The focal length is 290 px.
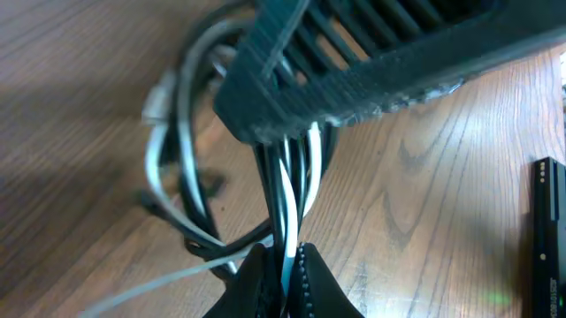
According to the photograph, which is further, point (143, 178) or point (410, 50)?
point (143, 178)

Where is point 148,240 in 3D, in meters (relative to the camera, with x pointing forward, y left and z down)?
(0.231, 0.111, 0.066)

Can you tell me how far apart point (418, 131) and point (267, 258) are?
1.122ft

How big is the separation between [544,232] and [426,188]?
159 mm

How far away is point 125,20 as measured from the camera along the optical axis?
1.000ft

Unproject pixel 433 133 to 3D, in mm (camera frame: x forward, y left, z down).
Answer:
(378, -197, -34)

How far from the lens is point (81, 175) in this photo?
0.771 ft

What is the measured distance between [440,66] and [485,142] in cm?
42.3

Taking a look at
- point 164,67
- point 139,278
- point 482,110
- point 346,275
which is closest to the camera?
point 139,278

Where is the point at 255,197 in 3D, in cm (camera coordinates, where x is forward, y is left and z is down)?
(27.2, 2.8, 3.6)

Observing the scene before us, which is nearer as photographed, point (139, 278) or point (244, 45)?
point (244, 45)

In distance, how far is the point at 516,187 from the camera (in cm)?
38.6

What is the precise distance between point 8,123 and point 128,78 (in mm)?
101

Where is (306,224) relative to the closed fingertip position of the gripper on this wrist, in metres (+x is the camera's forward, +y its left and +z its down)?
(0.181, -0.021, 0.029)

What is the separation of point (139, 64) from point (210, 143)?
0.111 m

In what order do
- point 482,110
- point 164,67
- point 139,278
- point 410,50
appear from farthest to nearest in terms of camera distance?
point 482,110 → point 164,67 → point 139,278 → point 410,50

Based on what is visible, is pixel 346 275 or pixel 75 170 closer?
pixel 75 170

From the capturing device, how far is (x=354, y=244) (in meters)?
0.284

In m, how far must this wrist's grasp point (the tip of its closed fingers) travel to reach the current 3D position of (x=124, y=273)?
0.181

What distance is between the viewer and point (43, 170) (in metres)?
0.228

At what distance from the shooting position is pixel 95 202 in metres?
0.230

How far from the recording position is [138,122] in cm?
26.7

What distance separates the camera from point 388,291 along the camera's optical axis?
0.902 feet

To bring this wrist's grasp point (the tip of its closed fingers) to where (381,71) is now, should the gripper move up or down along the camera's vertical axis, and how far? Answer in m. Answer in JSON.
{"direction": "up", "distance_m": 0.053}

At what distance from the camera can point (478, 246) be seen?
0.327 metres

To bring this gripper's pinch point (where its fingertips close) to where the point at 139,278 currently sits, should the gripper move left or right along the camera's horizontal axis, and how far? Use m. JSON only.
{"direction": "left", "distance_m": 0.111}
